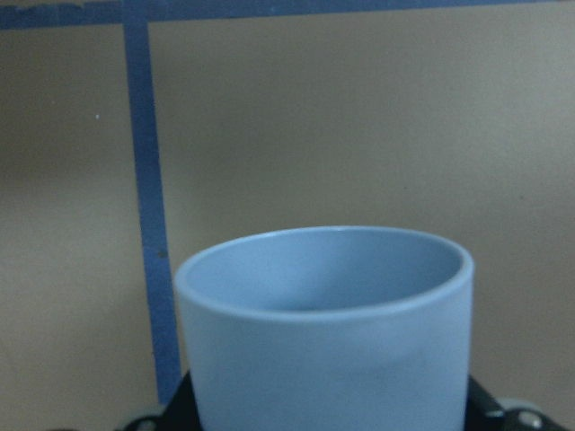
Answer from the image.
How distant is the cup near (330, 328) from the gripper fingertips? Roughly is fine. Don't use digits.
seven centimetres
